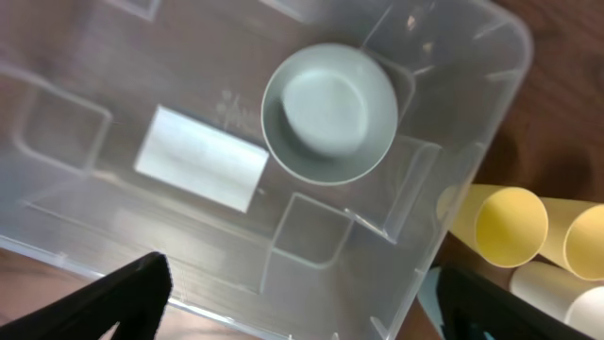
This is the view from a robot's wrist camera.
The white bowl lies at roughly 329 millimetres from the camera.
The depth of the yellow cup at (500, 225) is 312 millimetres.
